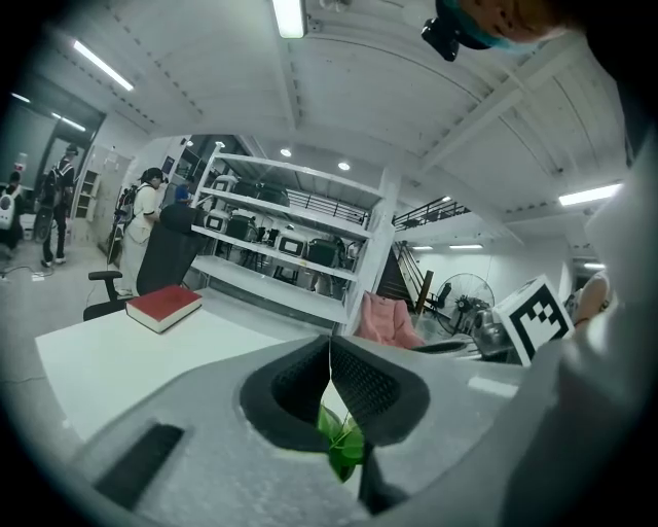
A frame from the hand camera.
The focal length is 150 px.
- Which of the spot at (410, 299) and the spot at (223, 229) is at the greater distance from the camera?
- the spot at (410, 299)
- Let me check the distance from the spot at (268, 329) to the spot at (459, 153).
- roughly 3.28 metres
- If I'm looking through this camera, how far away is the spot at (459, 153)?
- roughly 1.47 metres
